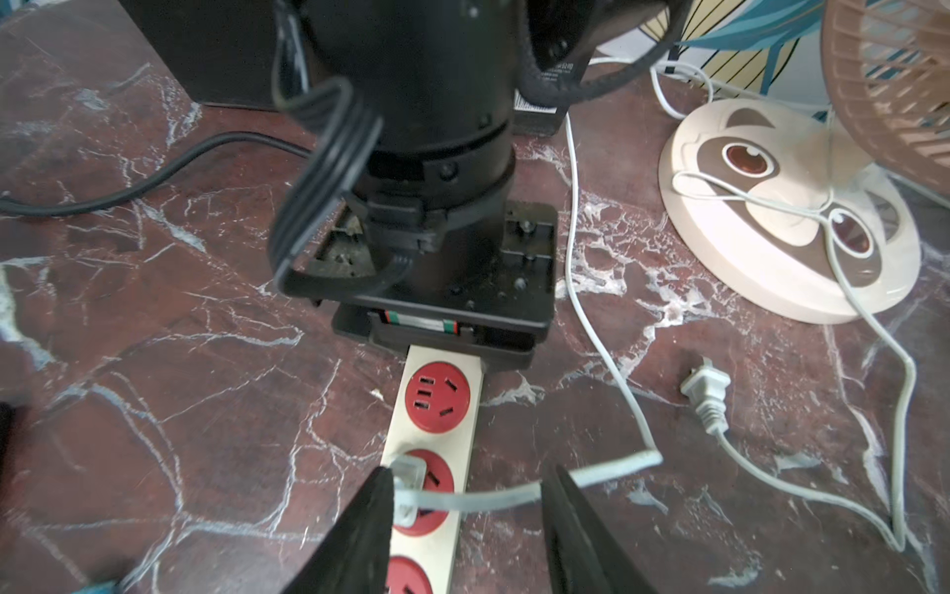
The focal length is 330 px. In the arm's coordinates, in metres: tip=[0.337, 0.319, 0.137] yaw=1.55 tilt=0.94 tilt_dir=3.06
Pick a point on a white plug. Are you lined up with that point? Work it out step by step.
White plug: pixel (704, 386)
Where the gripper would land if lowered vertically: (456, 479)
Error right in the picture ≈ 0.160 m
Error up in the picture ≈ 0.050 m
Picture right, in the arm's axes = (cos(yaw), sin(yaw)) = (cos(1.55), sin(1.55)) = (0.021, 1.000)
Picture up, in the arm's axes = (-sin(yaw), cos(yaw)) = (-1.000, 0.021)
Move = error right × picture right + error up × picture up = 0.160 × (0.021, 1.000) + 0.050 × (-1.000, 0.021) = (-0.047, 0.161) m
Goal = tip + move = (0.337, 0.319) + (-0.047, 0.161) = (0.290, 0.480) m
Length of the move = √((-0.047)² + 0.161²) = 0.168 m
Lined up (within 0.02 m)? 0.168 ≥ 0.02, so no
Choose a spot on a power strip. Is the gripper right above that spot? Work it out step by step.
Power strip: pixel (420, 553)
Where the gripper would land if lowered vertically: (456, 479)
Error right in the picture ≈ -0.016 m
Error up in the picture ≈ -0.030 m
Picture right, in the arm's axes = (cos(yaw), sin(yaw)) = (cos(1.55), sin(1.55)) = (0.021, 1.000)
Picture up, in the arm's axes = (-sin(yaw), cos(yaw)) = (-1.000, 0.021)
Move = error right × picture right + error up × picture up = -0.016 × (0.021, 1.000) + (-0.030) × (-1.000, 0.021) = (0.030, -0.017) m
Goal = tip + move = (0.337, 0.319) + (0.030, -0.017) = (0.367, 0.302) m
Length of the move = √(0.030² + (-0.017)²) = 0.034 m
Lined up (within 0.02 m)? 0.034 ≥ 0.02, so no
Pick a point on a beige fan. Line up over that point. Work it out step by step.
Beige fan: pixel (862, 56)
Where the gripper would land if lowered vertically: (456, 479)
Error right in the picture ≈ 0.203 m
Error up in the picture ≈ 0.184 m
Picture right, in the arm's axes = (cos(yaw), sin(yaw)) = (cos(1.55), sin(1.55)) = (0.021, 1.000)
Picture up, in the arm's axes = (-sin(yaw), cos(yaw)) = (-1.000, 0.021)
Move = error right × picture right + error up × picture up = 0.203 × (0.021, 1.000) + 0.184 × (-1.000, 0.021) = (-0.180, 0.207) m
Goal = tip + move = (0.337, 0.319) + (-0.180, 0.207) = (0.157, 0.526) m
Length of the move = √((-0.180)² + 0.207²) = 0.274 m
Lined up before the move (within 0.02 m)? 0.274 ≥ 0.02, so no
